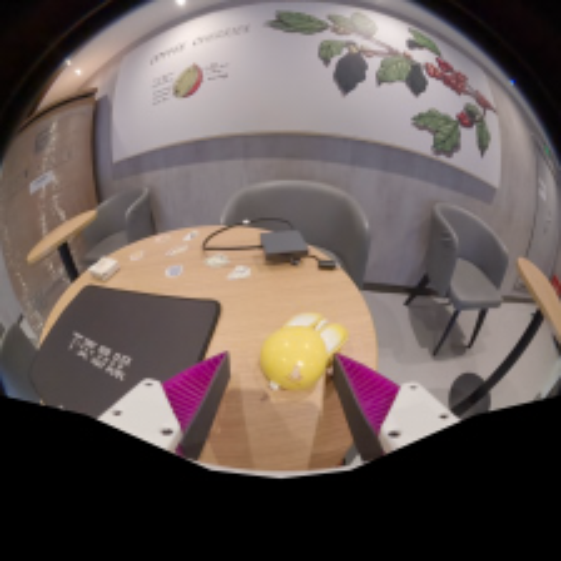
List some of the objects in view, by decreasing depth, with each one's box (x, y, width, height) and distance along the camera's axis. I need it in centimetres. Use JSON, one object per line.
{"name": "gray chair", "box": [80, 188, 75, 77], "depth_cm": 145.5}
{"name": "gray chair", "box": [220, 180, 151, 108], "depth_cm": 105.9}
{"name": "small sticker", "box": [205, 253, 25, 15], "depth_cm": 36.6}
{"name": "black hub with cable", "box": [203, 218, 133, 52], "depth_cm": 35.0}
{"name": "small sticker", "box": [228, 265, 22, 15], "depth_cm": 34.2}
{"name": "small white box", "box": [88, 258, 32, 22], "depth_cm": 31.4}
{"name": "yellow bunny toy", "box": [260, 313, 88, 78], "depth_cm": 16.9}

